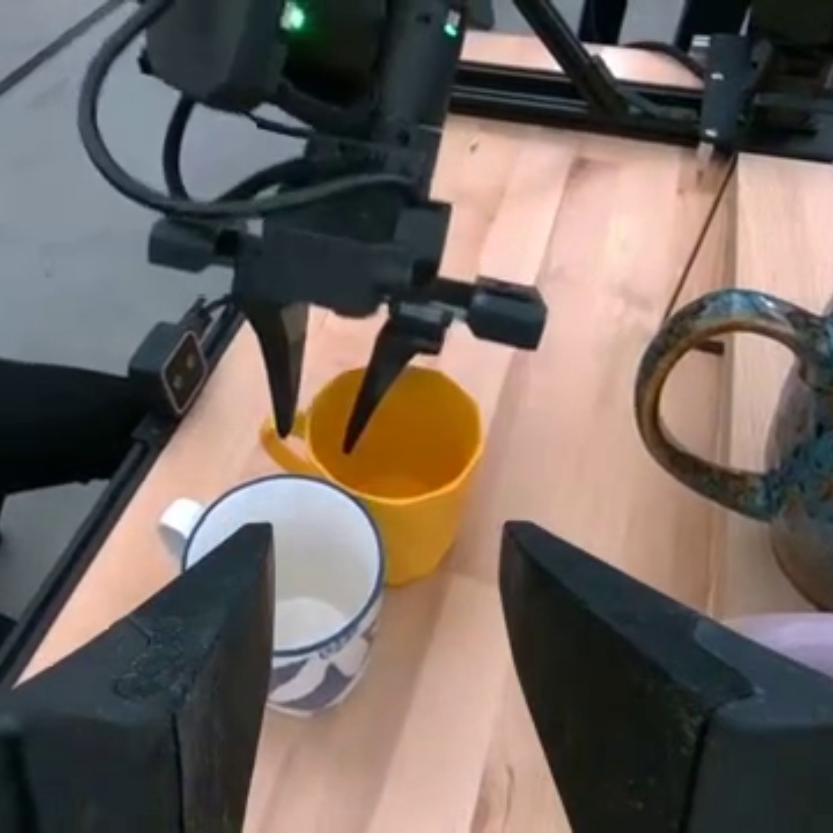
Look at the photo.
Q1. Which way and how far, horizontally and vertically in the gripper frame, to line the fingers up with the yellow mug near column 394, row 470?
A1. right: 2.8 centimetres and down: 12.3 centimetres

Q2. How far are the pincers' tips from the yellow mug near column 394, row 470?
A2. about 32.7 centimetres

